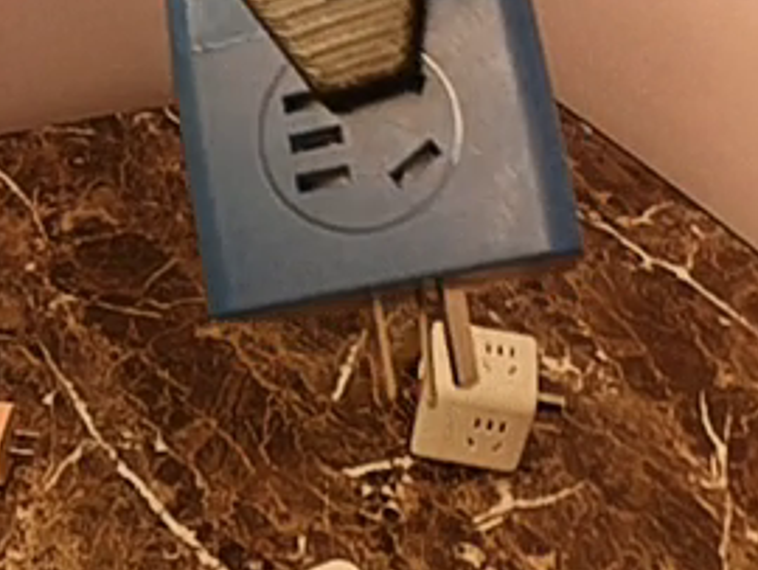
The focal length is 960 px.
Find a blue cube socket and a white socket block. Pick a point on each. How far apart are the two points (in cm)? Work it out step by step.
Blue cube socket: pixel (436, 181), depth ≈ 14.0 cm
White socket block: pixel (475, 425), depth ≈ 47.8 cm
Difference in the image plane ≈ 10.4 cm
Depth difference = 47.8 - 14.0 = 33.8 cm
Distance = √(difference in the image plane² + depth difference²) = √(10.4² + 33.8²) = 35.4 cm
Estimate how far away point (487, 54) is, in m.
0.139
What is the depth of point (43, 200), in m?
0.669
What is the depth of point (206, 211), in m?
0.151
